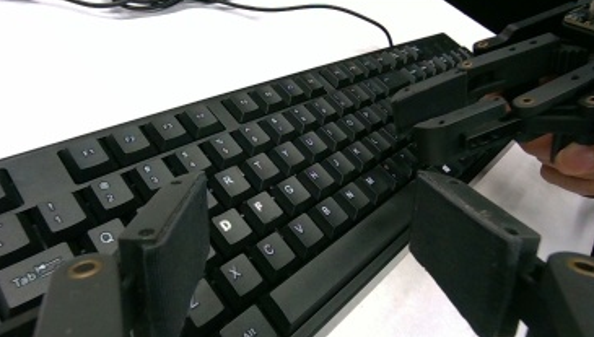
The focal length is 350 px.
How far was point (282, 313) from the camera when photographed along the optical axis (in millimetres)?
136

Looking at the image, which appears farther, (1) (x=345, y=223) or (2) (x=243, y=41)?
(2) (x=243, y=41)

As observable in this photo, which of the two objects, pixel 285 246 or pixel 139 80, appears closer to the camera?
pixel 285 246

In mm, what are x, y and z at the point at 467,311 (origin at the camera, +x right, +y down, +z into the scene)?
(35, 29, 73)

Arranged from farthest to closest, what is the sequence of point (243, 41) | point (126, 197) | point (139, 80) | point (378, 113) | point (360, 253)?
point (243, 41)
point (378, 113)
point (139, 80)
point (360, 253)
point (126, 197)

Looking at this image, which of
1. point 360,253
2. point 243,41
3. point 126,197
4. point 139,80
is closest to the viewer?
point 126,197

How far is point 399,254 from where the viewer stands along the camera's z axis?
19.7 cm

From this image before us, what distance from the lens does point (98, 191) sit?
0.138 m

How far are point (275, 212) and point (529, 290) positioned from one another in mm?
111

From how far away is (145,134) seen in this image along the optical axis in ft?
0.547

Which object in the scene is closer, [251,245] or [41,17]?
[251,245]

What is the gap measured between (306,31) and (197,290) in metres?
0.267

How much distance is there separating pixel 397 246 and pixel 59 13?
0.855ft

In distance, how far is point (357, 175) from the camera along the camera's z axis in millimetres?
202

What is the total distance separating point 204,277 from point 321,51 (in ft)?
0.784

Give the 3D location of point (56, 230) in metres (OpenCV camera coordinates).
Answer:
(-0.087, 0.022, 0.123)

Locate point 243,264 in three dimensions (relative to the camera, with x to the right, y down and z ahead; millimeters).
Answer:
(-22, 39, 141)

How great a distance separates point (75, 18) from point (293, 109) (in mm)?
164

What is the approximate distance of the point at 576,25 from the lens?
0.188 meters

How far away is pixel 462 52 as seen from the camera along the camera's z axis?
14.41 inches

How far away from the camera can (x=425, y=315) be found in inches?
7.06

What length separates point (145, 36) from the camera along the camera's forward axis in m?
0.246

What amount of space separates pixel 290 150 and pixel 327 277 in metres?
0.069
